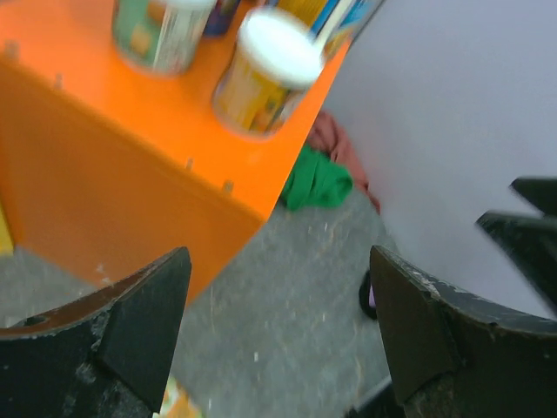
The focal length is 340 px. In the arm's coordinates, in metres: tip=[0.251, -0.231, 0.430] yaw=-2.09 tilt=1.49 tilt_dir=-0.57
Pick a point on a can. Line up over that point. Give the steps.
Can: at (155, 32)
Where the gripper would land: (133, 377)
Error right in the picture: about -0.078 m (measured in the arm's xy plane; from this camera angle, the point appears right of the landing spot)
Error up in the picture: about 0.167 m
Picture right, in the arm's axes = (cos(yaw), sin(yaw)) = (cos(-2.09), sin(-2.09)) = (-0.496, -0.868)
Picture up, in the arm's axes = (-sin(yaw), cos(yaw)) = (0.868, -0.496)
Move = error right * picture right + error up * picture up = -0.078 * (-0.496, -0.868) + 0.167 * (0.868, -0.496) = (0.184, -0.015) m
Goal = tip + move = (0.251, -0.231) + (0.184, -0.015) = (0.435, -0.246) m
Length of the move = sqrt(0.184^2 + (-0.015)^2) = 0.185 m
Lined up to begin with (within 0.02 m)? 0.185 >= 0.02, so no
